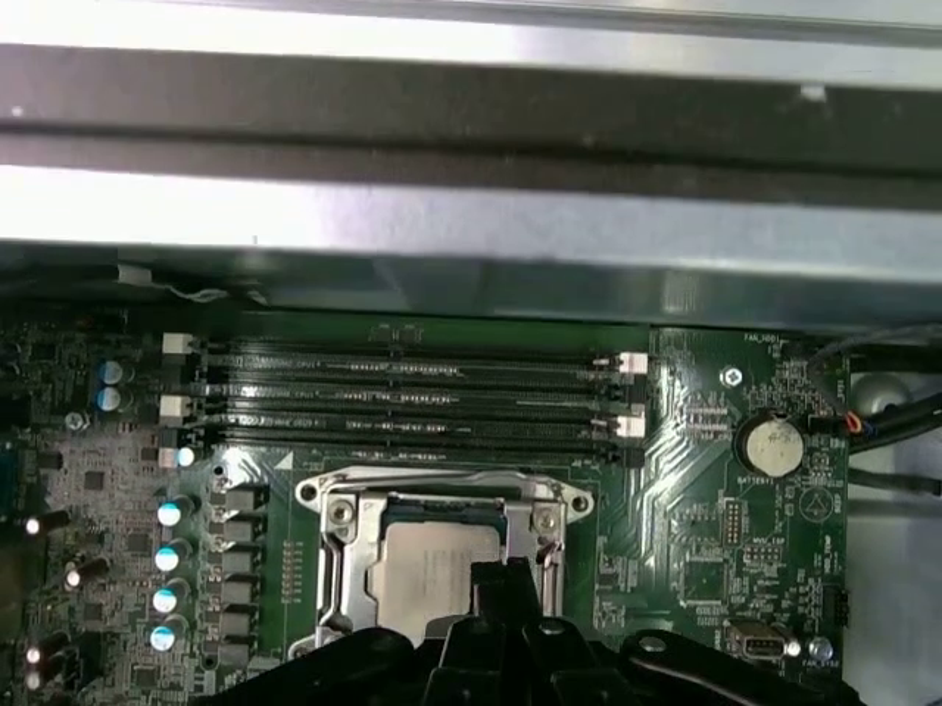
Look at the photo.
Width-wise, the round coin battery comes in at 2.4 centimetres.
distance from the round coin battery at (769, 443) to the silvery cpu cover at (362, 568) is roughly 14.5 centimetres
